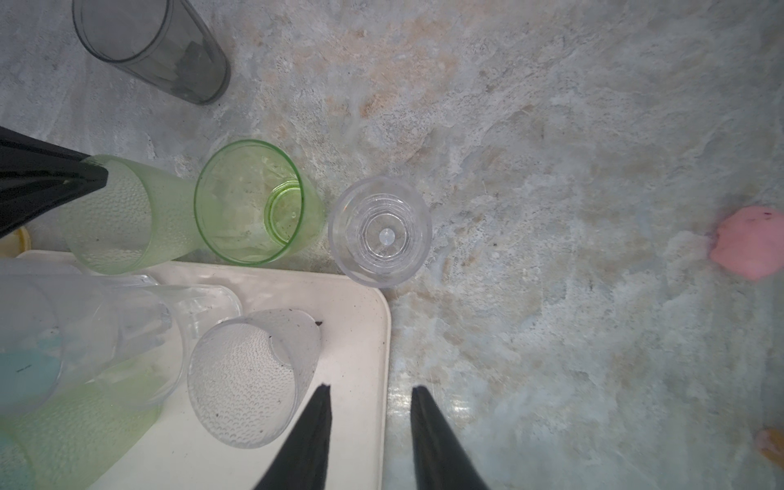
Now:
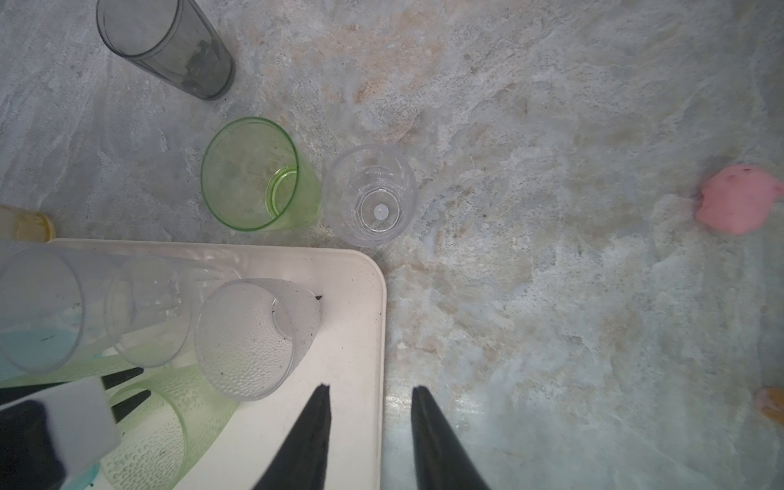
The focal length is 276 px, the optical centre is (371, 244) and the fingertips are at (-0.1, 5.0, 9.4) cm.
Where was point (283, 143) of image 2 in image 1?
[283, 163]
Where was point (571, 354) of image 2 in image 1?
[576, 390]
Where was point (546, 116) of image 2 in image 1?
[563, 142]
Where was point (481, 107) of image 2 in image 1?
[495, 129]
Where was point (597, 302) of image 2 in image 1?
[605, 338]
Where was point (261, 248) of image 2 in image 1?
[258, 270]
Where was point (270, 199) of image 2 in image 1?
[268, 217]
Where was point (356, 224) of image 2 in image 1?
[360, 249]
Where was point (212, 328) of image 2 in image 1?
[207, 369]
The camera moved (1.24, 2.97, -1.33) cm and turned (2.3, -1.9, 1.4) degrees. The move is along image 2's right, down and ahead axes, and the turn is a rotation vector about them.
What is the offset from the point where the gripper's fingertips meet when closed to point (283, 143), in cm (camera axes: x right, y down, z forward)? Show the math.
In image 1: (283, 163)
Lens distortion: small
Corrected for the turn = (283, 163) rotated by (-2.3, 1.9, -1.4) degrees = (292, 178)
Parallax in y = 178 − 143 = 35 px
Pixels from centre = 178 − 244 = -66 px
Depth = (focal length × move down − pixels from centre × move ahead) ÷ parallax = (276 × 2.97 − (-66) × (-1.33)) ÷ 35 = (819.72 − 87.78) ÷ 35 = 731.94 ÷ 35 = 20.9 cm
Right of the camera ≈ -6.7 cm
Down from the camera ≈ -7.2 cm
Offset = (right, down, depth) − fingertips = (-6.7, -7.2, 20.9) − (-0.1, 5.0, 9.4) = (-6.6, -12.2, 11.5) cm
Would the fingertips close on that exact spot? no
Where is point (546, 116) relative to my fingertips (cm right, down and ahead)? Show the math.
In image 1: (563, 142)
Lens distortion: small
Corrected for the turn = (563, 142) rotated by (-2.3, 1.9, -1.4) degrees = (572, 147)
Parallax in y = 147 − 116 = 31 px
Pixels from centre = 147 − 244 = -97 px
Depth = (focal length × move down − pixels from centre × move ahead) ÷ parallax = (276 × 2.97 − (-97) × (-1.33)) ÷ 31 = (819.72 − 129.01) ÷ 31 = 690.71 ÷ 31 = 22.3 cm
Right of the camera ≈ 14.2 cm
Down from the camera ≈ -9.8 cm
Offset = (right, down, depth) − fingertips = (14.2, -9.8, 22.3) − (-0.1, 5.0, 9.4) = (14.3, -14.8, 12.9) cm
Would the fingertips close on that exact spot? no
